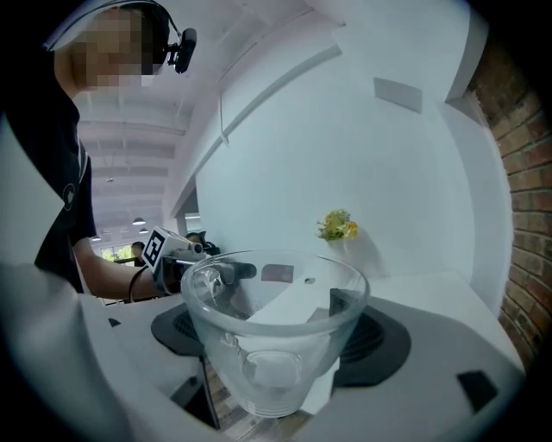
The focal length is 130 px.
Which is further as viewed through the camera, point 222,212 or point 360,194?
point 222,212

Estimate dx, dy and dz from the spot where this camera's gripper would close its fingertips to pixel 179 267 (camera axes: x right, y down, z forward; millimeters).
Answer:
(-135, 14, 53)

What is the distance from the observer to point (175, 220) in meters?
3.740

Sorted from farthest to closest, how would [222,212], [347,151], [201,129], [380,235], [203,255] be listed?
[201,129] > [222,212] > [347,151] > [380,235] > [203,255]

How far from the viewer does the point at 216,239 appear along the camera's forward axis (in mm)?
1476

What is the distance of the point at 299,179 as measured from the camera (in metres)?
0.737

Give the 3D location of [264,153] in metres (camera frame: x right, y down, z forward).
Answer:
(-0.091, -0.500, 0.886)

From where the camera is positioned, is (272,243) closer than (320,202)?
No

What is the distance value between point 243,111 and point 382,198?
1238 millimetres

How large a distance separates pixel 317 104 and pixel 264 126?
1.401 ft

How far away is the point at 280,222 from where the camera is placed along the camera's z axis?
33.52 inches

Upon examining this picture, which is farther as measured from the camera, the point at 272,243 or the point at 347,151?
the point at 272,243

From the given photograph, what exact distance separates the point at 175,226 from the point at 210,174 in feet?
11.783

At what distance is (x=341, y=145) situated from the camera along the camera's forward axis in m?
0.567

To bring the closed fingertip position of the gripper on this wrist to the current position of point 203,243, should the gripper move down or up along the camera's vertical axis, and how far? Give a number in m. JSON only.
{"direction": "down", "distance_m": 0.167}

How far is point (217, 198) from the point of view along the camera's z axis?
4.435ft

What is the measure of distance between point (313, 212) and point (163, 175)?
4.781 metres

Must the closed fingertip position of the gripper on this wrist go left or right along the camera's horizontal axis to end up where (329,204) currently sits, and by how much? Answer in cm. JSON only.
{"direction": "right", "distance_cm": 28.2}

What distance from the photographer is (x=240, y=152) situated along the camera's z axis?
3.462 feet

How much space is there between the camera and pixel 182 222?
3845 mm

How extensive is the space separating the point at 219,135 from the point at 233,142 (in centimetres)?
22.8

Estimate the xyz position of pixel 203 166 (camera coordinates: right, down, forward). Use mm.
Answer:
(-983, -749, 1550)

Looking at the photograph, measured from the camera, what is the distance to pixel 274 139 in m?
0.817

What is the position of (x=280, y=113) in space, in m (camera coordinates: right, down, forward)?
(0.028, -0.760, 0.762)

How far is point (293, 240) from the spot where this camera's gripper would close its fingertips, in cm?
70.8

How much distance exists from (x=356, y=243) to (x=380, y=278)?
0.206 m

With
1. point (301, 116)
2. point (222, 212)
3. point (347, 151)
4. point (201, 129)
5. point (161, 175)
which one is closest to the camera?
point (347, 151)
